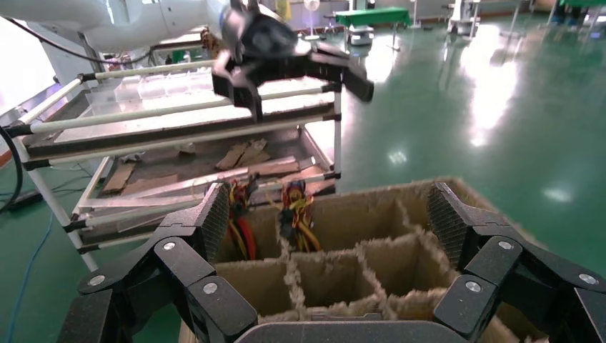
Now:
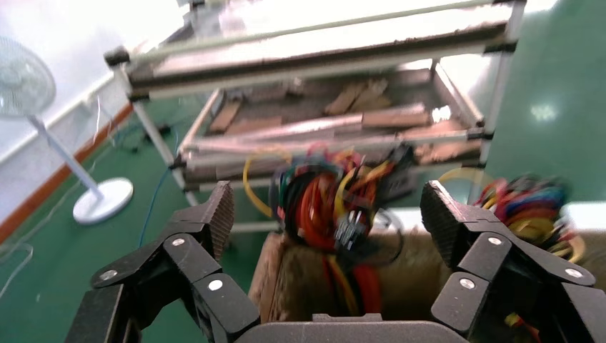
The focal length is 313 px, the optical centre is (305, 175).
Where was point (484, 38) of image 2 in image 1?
[321, 111]
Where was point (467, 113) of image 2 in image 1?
[324, 160]
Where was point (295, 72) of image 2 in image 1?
[189, 137]
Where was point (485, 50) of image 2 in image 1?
[323, 119]
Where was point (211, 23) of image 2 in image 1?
[106, 96]
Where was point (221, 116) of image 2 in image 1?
[115, 178]
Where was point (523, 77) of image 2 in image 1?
[368, 132]
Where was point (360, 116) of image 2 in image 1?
[246, 169]
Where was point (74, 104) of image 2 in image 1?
out of view
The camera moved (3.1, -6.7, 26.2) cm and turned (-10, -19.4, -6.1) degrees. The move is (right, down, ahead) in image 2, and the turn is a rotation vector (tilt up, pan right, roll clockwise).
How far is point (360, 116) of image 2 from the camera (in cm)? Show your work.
Same point in image 1: (246, 169)
Lens distortion: small
Corrected for the turn = (246, 169) rotated by (10, 19.4, 6.1) degrees = (357, 113)
Parallax in x = 357 - 360 = -3 px, too small to triangulate
Estimated depth ≈ 125.4 cm
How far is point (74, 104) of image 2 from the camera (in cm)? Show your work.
Same point in image 1: out of view, so can't triangulate
Estimated depth ≈ 234.3 cm
